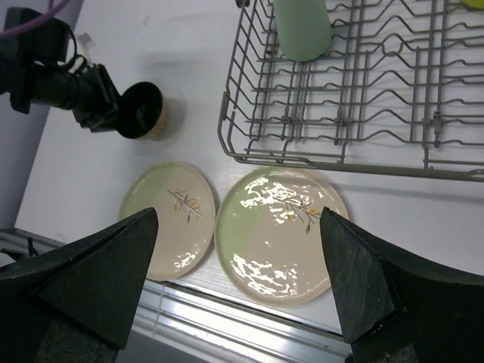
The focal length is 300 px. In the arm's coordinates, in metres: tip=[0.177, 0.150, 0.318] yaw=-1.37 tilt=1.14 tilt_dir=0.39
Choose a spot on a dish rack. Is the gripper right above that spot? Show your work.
Dish rack: pixel (389, 103)
Going straight down, the gripper lands at: (330, 238)
Error right in the image ≈ 0.098 m
Error up in the image ≈ 0.193 m
Image right, in the arm's axes = (cos(yaw), sin(yaw)) = (cos(-1.37), sin(-1.37)) = (0.199, -0.980)
Image up, in the arm's axes = (-sin(yaw), cos(yaw)) = (0.980, 0.199)
Move = error right × image right + error up × image up = 0.098 × (0.199, -0.980) + 0.193 × (0.980, 0.199) = (0.209, -0.058) m
Target = tip + move = (0.177, 0.150) + (0.209, -0.058) = (0.386, 0.092) m
Length of the move = √(0.209² + (-0.058)²) = 0.217 m
Lined up (within 0.02 m)? 0.217 ≥ 0.02, so no
